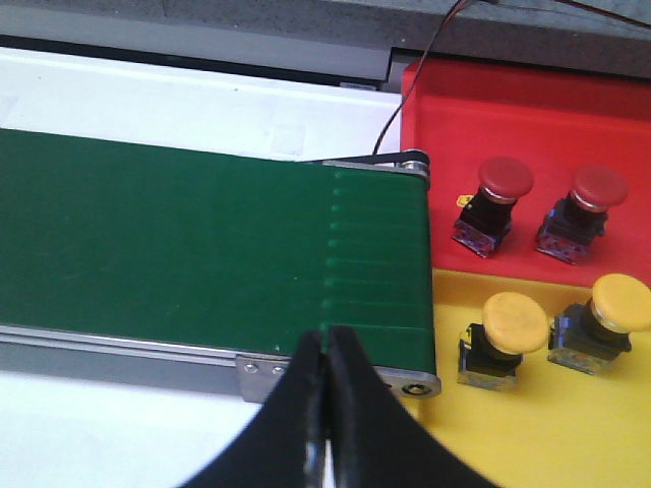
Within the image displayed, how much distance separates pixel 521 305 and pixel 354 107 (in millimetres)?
289

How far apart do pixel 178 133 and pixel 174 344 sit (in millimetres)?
255

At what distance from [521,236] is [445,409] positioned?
0.549 ft

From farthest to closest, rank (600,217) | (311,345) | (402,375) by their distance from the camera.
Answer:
(600,217) > (402,375) > (311,345)

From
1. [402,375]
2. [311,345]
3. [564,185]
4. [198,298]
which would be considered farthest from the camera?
[564,185]

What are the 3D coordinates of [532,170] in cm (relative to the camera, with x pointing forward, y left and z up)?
(47.1, -19.6, 5.8)

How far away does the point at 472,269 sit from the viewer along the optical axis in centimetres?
36.2

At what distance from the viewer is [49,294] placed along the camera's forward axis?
28.9 centimetres

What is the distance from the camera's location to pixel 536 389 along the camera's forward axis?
342 mm

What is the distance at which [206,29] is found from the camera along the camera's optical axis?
1.639 ft

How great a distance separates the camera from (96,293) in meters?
0.29

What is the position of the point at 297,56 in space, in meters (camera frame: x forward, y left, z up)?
(0.516, 0.025, 0.181)

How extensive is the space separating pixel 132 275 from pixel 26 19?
38.1 cm

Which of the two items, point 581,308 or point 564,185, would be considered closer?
point 581,308

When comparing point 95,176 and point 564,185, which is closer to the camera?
point 95,176

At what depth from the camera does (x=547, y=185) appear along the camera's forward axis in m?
0.46

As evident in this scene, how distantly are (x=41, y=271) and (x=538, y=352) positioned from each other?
33.1 centimetres

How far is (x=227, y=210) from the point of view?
333 millimetres

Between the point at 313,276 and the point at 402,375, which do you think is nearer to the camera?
the point at 402,375

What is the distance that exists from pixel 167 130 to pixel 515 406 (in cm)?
37.3

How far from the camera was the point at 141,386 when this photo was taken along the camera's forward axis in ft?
1.09

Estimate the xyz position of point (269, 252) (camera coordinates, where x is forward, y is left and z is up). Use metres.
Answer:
(0.315, 0.033, -0.013)

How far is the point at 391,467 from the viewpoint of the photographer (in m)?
0.06
